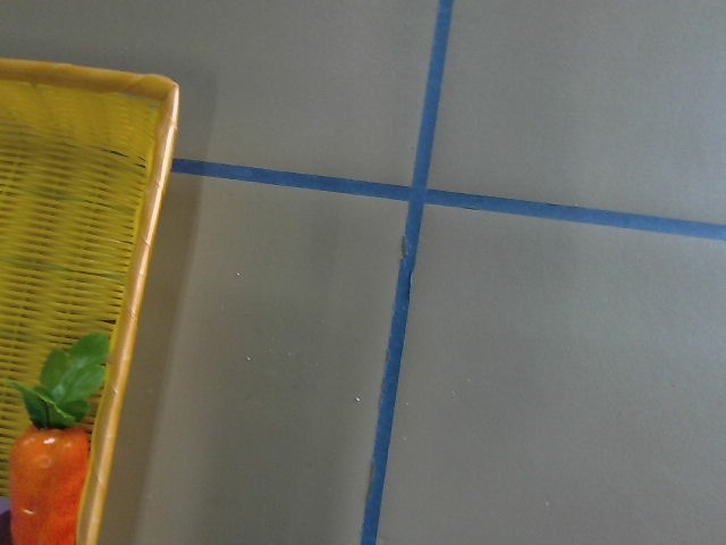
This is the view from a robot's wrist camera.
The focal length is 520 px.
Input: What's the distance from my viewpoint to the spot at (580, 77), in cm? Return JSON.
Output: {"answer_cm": 35.4}
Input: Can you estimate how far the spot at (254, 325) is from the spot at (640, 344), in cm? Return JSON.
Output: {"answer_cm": 25.2}
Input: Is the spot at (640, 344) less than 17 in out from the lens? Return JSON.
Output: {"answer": true}
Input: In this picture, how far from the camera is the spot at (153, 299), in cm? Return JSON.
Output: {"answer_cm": 35.6}
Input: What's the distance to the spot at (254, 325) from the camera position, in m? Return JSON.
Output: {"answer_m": 0.352}
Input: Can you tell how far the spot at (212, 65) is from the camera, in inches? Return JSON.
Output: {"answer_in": 14.5}
